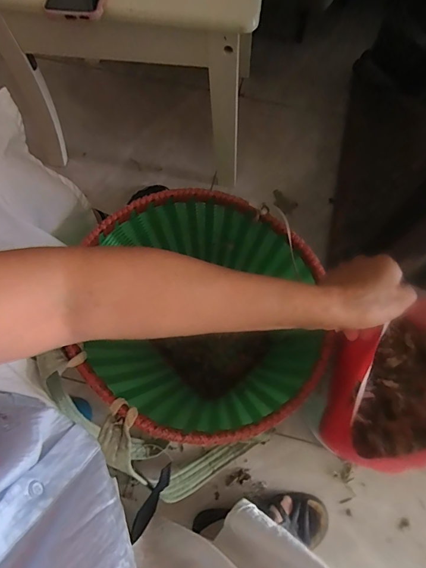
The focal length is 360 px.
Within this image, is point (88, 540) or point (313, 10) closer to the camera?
point (88, 540)

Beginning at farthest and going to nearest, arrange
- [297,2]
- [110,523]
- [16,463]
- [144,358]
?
[297,2] > [144,358] > [110,523] > [16,463]

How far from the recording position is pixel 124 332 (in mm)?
274

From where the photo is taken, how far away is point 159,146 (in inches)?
37.38

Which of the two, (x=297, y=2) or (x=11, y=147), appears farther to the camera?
(x=297, y=2)

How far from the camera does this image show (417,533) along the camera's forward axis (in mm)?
664

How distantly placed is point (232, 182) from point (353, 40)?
495mm

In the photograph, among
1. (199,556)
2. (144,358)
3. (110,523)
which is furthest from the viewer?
(144,358)

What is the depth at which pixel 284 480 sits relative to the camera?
684mm

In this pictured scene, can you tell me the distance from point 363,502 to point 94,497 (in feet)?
1.99

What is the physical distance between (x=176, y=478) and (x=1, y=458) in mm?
468

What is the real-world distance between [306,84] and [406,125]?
1.045ft

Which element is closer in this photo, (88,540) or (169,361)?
(88,540)

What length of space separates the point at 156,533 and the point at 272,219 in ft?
1.31

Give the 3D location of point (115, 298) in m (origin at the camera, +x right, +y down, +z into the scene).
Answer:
(-0.068, 0.010, 0.254)

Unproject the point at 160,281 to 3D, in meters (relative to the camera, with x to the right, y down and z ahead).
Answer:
(-0.037, -0.002, 0.260)

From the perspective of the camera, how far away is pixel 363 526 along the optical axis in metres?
0.67

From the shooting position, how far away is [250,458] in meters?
0.70

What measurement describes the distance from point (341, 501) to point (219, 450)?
0.24m

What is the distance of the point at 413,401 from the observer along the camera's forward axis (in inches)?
15.86

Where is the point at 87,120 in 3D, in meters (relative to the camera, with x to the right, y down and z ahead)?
(-0.334, -0.434, 0.951)

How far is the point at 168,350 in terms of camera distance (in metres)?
0.72

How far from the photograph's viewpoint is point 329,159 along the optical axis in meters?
0.90
